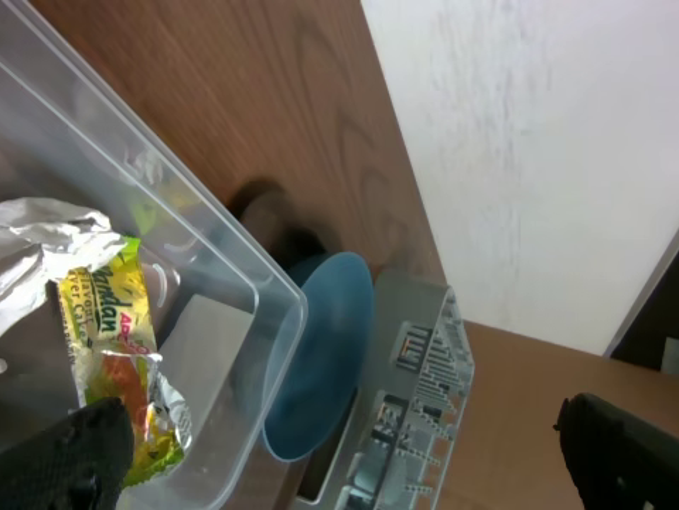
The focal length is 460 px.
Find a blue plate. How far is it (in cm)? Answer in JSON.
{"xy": [321, 377], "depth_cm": 51.0}
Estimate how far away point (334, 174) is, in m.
0.485
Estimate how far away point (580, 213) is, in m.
0.638
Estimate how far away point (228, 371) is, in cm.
28.3
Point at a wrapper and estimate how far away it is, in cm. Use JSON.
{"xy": [105, 305], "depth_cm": 24.0}
